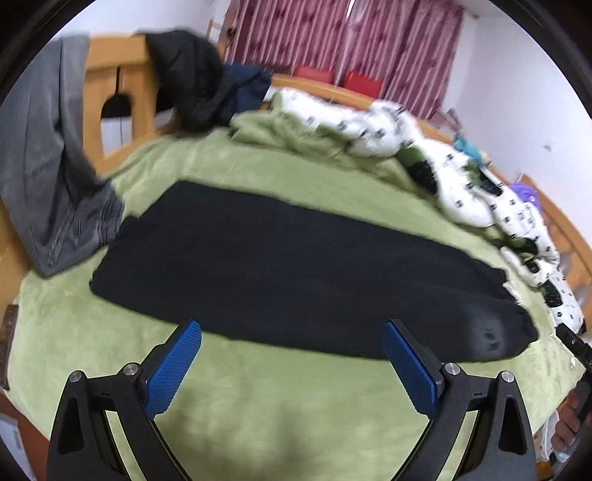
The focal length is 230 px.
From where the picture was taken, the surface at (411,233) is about 48.9 cm away.
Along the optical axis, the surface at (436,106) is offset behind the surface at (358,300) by 140.4 cm.
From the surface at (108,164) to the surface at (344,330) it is 63.7 cm.
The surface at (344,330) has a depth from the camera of 27.2 cm.
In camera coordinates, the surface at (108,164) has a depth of 40.4 cm.
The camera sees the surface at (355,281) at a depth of 32.9 cm.
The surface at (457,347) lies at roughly 27.4 cm from the camera.
